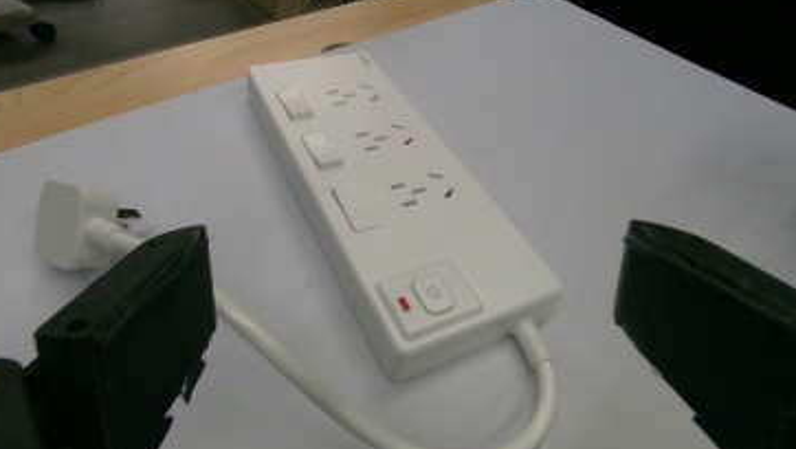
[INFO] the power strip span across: 88 mm
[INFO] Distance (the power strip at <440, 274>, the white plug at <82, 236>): 150 mm
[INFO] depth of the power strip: 208 mm
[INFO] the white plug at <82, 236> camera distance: 195 mm
